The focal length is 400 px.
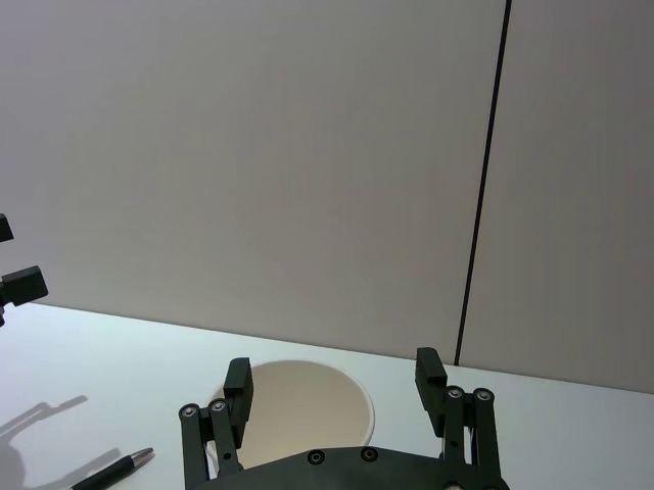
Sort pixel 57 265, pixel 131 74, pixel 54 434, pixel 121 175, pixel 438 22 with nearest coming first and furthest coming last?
pixel 438 22 → pixel 54 434 → pixel 131 74 → pixel 121 175 → pixel 57 265

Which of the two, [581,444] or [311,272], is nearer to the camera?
[581,444]

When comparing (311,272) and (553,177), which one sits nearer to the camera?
(553,177)

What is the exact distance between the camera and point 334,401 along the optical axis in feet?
0.77

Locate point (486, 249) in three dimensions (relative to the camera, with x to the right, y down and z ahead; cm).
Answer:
(15.0, 0.4, 37.0)

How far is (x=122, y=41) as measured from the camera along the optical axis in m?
0.39

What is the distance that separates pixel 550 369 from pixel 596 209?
0.540 feet

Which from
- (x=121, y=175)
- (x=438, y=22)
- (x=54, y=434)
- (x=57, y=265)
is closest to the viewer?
(x=438, y=22)

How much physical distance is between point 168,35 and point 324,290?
29.0 cm

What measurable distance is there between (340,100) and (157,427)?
13.03 inches

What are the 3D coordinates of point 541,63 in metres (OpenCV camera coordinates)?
(0.169, -0.142, 0.311)

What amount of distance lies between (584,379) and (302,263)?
30.1 cm

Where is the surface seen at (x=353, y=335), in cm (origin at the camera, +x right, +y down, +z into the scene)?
(3.1, 9.9, 44.1)

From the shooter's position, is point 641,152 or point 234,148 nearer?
point 641,152

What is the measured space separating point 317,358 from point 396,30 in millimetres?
322

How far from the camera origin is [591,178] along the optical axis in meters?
0.33

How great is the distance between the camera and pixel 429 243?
0.38 metres

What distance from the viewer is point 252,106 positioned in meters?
0.38

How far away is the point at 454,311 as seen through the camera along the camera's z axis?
0.40 m

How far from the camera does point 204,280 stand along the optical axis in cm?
46.5

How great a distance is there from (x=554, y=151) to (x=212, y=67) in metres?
0.31

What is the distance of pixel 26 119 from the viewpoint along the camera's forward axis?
444mm

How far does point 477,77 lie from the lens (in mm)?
321
